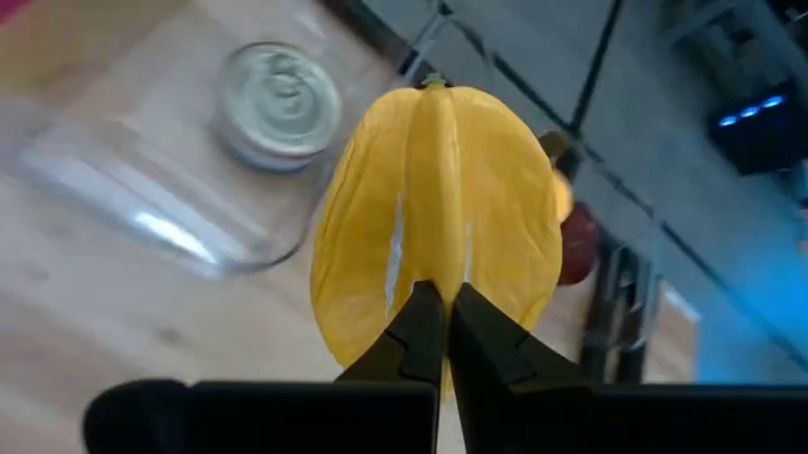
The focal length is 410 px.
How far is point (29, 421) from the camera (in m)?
0.207
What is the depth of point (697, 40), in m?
3.034
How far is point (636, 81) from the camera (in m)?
2.555
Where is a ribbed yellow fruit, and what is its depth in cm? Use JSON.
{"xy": [438, 209], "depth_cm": 10.7}
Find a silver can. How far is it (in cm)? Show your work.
Pixel: (279, 102)
Edges: (270, 169), (287, 44)
Size in the image = √((287 - 270)² + (169 - 44)²) = 126 px
Actual size ≈ 9.1 cm
Depth = focal length × actual size / size in the image = 410 × 9.1 / 126 = 29.6 cm
